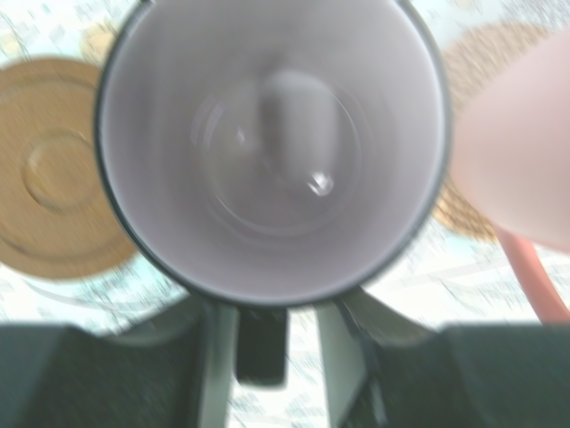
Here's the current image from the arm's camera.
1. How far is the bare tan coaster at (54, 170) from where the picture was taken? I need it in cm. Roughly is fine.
17 cm
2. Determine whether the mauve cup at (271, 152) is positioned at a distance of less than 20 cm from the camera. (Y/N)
Y
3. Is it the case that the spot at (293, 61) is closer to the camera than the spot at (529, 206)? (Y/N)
N
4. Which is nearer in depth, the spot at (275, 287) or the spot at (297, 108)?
The spot at (275, 287)
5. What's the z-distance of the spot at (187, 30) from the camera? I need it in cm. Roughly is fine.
10 cm
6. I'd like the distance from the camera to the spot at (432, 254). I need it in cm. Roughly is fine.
18 cm
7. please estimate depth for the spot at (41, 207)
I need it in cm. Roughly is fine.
17 cm
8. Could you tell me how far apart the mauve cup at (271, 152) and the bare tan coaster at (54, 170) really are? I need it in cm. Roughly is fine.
12 cm
